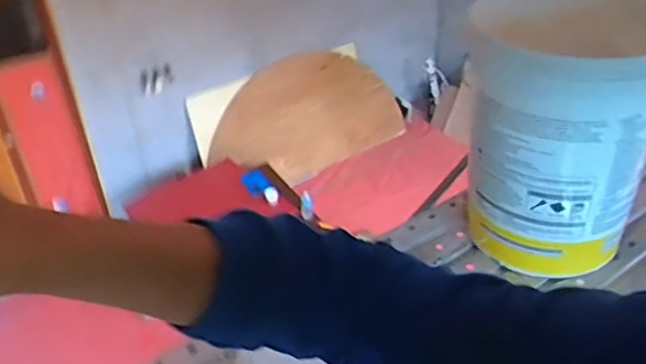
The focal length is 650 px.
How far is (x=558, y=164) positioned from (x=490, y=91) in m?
0.142

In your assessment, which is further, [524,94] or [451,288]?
[524,94]

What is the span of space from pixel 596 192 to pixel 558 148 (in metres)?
0.100

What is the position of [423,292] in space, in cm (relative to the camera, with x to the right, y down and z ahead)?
(5.9, 6.4, 37.5)

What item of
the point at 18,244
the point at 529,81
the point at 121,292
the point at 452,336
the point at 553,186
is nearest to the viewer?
the point at 18,244

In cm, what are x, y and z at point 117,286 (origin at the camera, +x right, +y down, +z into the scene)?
(-9.8, 5.0, 31.4)

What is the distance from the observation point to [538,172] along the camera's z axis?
0.915 m

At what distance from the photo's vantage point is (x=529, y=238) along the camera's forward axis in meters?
0.994

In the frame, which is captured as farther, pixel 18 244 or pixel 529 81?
pixel 529 81

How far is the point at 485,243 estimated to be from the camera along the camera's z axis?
106.4 cm

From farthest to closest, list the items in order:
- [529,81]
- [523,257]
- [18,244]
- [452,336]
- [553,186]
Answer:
[523,257] → [553,186] → [529,81] → [452,336] → [18,244]

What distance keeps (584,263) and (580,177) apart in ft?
0.566

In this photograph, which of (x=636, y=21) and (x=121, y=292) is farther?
(x=636, y=21)

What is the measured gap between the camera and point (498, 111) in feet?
2.964

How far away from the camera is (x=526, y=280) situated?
1034 mm

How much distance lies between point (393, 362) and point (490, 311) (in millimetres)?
65

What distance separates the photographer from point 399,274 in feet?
1.268

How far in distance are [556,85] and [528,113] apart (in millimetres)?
58

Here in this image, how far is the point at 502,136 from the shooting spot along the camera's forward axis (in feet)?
3.024

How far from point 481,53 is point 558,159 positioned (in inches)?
7.29

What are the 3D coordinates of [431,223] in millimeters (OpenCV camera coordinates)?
(191, 73, 1134)

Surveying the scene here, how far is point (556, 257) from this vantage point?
1002mm

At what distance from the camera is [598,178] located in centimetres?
90.3
